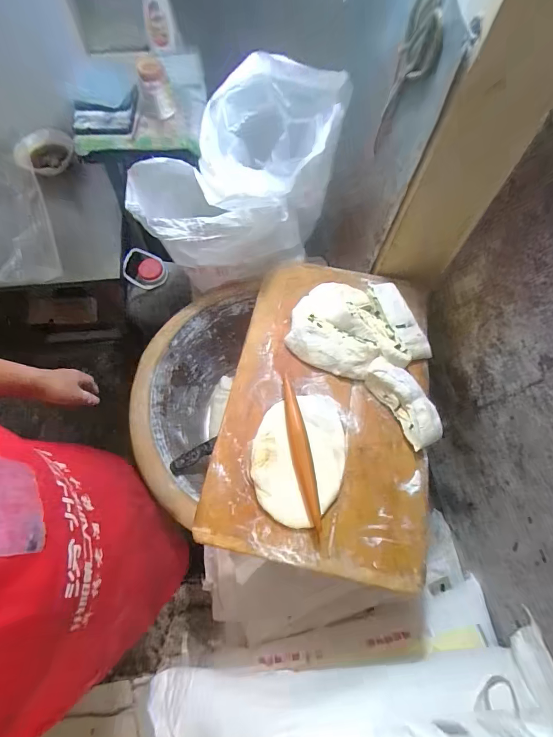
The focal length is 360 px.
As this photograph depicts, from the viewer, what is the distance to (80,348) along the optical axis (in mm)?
1463

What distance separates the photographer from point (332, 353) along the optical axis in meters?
0.728

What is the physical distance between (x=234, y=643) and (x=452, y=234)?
1.160 metres

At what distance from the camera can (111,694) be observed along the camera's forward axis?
1.128 metres

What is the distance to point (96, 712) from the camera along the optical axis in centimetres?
111.3

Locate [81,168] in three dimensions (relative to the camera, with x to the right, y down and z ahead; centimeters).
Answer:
(-53.2, -54.5, 98.5)

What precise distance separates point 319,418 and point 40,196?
109.7 cm

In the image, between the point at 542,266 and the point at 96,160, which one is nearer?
the point at 542,266

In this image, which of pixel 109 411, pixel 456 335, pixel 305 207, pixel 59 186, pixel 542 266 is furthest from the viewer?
pixel 109 411

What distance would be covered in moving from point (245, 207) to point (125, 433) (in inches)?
51.04

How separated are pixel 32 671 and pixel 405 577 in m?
0.527

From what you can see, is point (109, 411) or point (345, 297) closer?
point (345, 297)

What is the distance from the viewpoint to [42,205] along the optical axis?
1122mm

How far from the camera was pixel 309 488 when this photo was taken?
0.648 metres

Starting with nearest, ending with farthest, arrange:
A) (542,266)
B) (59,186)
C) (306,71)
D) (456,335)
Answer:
(542,266), (306,71), (456,335), (59,186)

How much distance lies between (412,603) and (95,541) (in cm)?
68.3

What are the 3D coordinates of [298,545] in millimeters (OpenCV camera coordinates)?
(38, 301, 614)

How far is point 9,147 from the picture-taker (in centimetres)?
104.7

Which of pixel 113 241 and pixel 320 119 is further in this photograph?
pixel 113 241

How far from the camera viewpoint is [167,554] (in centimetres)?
61.4

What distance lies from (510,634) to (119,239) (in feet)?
4.497

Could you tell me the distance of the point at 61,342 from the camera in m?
1.436

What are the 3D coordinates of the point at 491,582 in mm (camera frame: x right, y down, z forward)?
(448, 446, 752)
